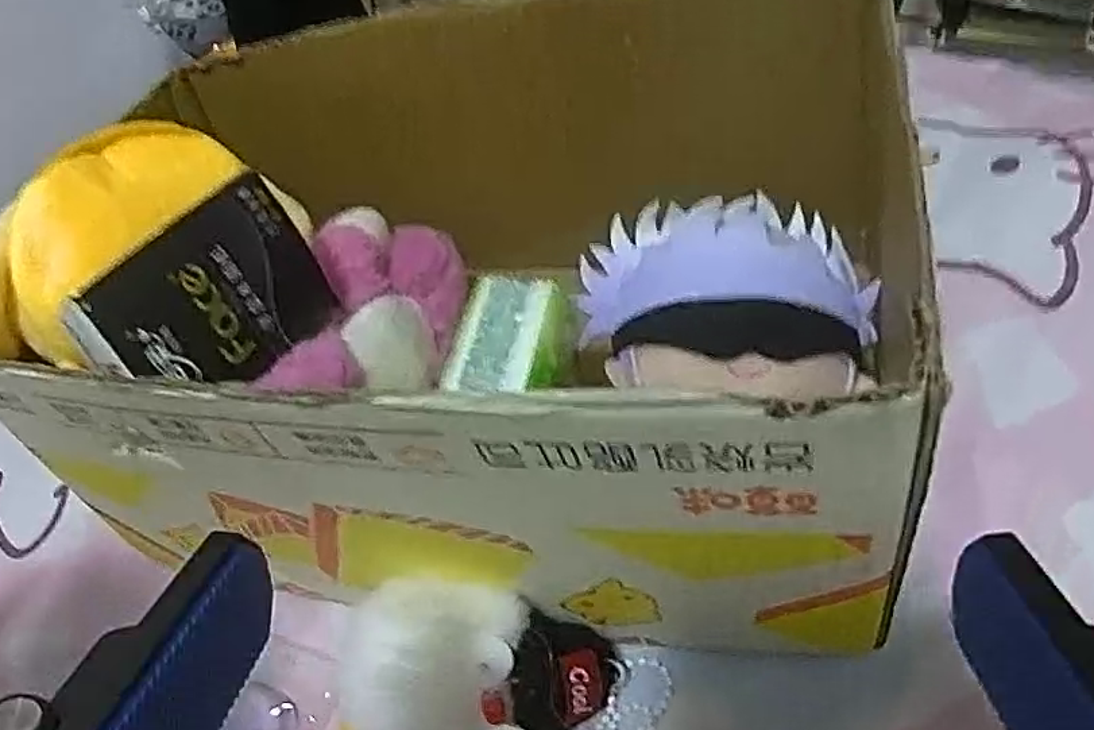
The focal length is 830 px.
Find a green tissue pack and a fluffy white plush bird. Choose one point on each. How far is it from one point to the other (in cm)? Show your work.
Green tissue pack: pixel (502, 331), depth ≈ 21.5 cm
Fluffy white plush bird: pixel (456, 690), depth ≈ 16.6 cm
Offset across the image ≈ 7.8 cm
Depth offset = 21.5 - 16.6 = 4.9 cm
Straight-line distance = √(offset across the image² + depth offset²) = √(7.8² + 4.9²) = 9.2 cm
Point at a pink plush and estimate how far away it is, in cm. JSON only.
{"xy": [387, 285], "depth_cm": 23.9}
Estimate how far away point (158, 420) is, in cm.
15.5
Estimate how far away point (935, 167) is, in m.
0.327
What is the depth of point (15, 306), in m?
0.179
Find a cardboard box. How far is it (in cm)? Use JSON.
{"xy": [483, 487], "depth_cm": 14.7}
